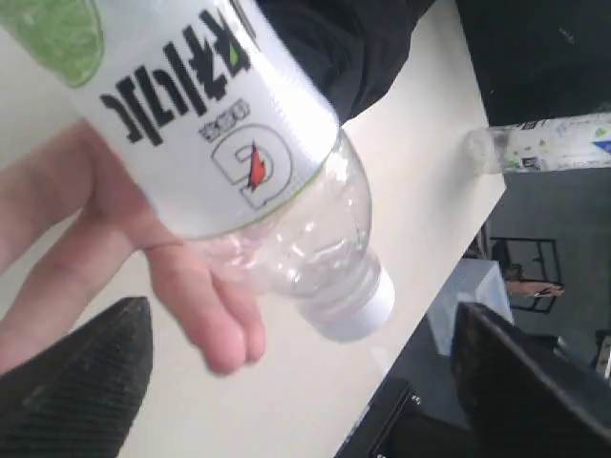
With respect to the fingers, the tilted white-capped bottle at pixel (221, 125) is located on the left.
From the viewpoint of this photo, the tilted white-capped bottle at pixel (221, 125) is 110 millimetres away.
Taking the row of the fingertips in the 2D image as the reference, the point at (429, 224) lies above it.
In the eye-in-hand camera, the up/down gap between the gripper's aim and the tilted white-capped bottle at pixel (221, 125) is 51 millimetres up.
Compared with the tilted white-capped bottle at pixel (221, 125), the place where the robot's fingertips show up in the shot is lower.
